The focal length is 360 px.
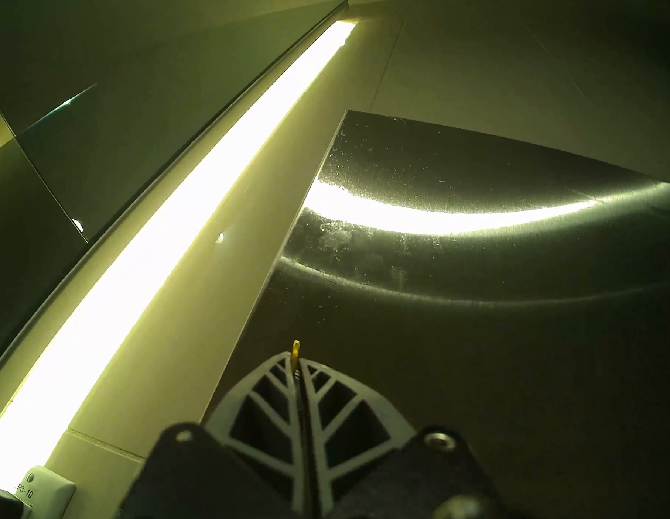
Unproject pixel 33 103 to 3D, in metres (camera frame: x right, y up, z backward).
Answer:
(-1.863, 0.988, -1.879)

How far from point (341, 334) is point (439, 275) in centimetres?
7.9

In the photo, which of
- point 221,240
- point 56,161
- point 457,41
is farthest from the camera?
point 457,41

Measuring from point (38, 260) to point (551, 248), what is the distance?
0.411m

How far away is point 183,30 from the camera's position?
4.833 ft

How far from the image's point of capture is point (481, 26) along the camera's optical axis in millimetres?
803

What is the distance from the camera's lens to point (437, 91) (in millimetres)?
532

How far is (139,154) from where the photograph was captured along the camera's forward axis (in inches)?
15.64

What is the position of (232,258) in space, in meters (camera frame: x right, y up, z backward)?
(-0.094, 0.001, -0.325)

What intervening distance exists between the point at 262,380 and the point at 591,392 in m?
0.187

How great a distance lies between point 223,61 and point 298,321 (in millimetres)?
638

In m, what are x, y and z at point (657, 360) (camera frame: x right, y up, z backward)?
(0.193, -0.059, -0.188)

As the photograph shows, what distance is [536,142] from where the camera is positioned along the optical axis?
39.2cm

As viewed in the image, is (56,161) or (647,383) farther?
(56,161)

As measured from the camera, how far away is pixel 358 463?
0.222 feet

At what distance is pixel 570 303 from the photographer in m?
0.224

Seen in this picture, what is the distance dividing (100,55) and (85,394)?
6.800 ft

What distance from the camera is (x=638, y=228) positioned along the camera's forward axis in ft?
0.847

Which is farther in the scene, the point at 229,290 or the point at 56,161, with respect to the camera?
the point at 56,161

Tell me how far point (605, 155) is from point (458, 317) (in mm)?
291

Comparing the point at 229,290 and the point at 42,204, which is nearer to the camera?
the point at 229,290

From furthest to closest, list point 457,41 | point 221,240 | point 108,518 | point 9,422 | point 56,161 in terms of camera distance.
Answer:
point 457,41 → point 56,161 → point 221,240 → point 9,422 → point 108,518

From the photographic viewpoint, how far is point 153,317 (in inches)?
11.31
